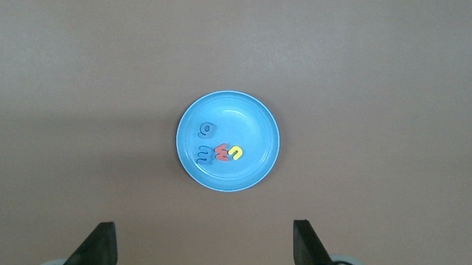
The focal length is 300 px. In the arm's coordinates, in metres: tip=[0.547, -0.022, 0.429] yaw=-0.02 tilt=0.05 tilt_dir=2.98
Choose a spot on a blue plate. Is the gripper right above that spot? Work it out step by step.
Blue plate: at (227, 132)
Spot straight below the gripper: (227, 122)
Offset right in the picture: about -0.001 m
Offset up in the picture: about -0.019 m
Picture right, in the arm's axes = (cos(yaw), sin(yaw)) = (cos(-0.02), sin(-0.02)) = (1.000, -0.020)
Picture up, in the arm's axes = (-sin(yaw), cos(yaw)) = (0.020, 1.000)
Move = offset right * picture right + offset up * picture up = -0.001 * (1.000, -0.020) + (-0.019) * (0.020, 1.000) = (-0.001, -0.019) m
New position = tip + move = (0.547, -0.022) + (-0.001, -0.019) = (0.546, -0.041) m
Distance to move = sqrt((-0.001)^2 + (-0.019)^2) = 0.019 m
Lined up (within 0.02 m)? 0.019 < 0.02, so yes
